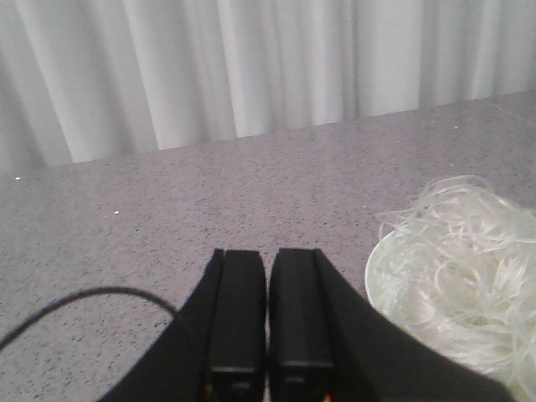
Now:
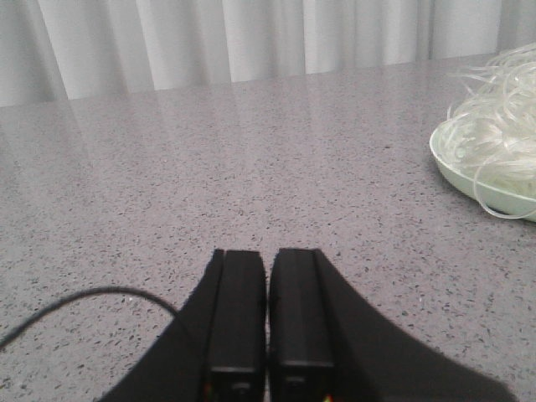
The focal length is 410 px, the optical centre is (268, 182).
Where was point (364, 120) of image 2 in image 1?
[299, 219]
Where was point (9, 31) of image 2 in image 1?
out of view
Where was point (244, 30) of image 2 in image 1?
[169, 97]
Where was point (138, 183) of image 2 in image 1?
[53, 340]
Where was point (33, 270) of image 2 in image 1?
out of view
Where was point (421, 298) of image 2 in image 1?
out of view
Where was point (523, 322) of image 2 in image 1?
out of view
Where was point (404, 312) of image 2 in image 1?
out of view
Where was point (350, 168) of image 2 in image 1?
hidden
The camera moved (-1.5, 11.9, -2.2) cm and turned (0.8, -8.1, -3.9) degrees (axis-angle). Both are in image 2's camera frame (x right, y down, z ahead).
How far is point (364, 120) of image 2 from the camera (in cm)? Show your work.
Same point in image 1: (299, 219)
Lens distortion: small
Corrected for the turn = (299, 219) rotated by (-0.8, 8.1, 3.9) degrees = (355, 230)
Shift in y = 230 − 120 = 110 px
Pixels from centre = 230 − 182 = 48 px
Depth = (focal length × move down − pixels from centre × move ahead) / shift = (410 × 11.9 − 48 × (-2.2)) / 110 = (4879 − (-105.6)) / 110 = 4984.6 / 110 = 45.3 cm
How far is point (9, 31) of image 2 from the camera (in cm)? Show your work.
Same point in image 1: out of view, so can't triangulate
Depth ≈ 69.2 cm
